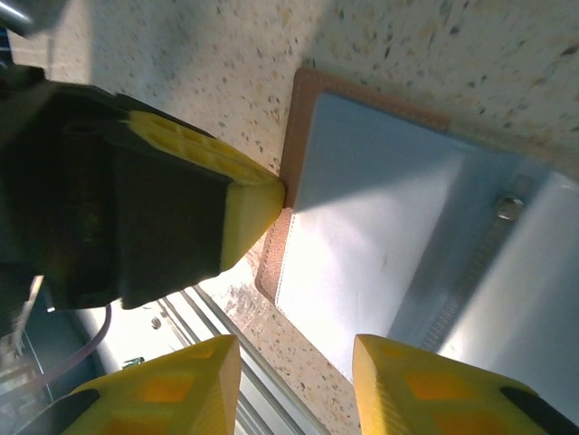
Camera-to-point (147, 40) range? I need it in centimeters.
19.8cm
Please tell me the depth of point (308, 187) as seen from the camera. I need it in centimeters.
13.1cm
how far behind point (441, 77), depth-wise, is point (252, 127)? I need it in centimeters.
5.9cm
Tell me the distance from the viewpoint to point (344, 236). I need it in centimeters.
12.2cm
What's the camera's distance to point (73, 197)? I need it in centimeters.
9.8cm
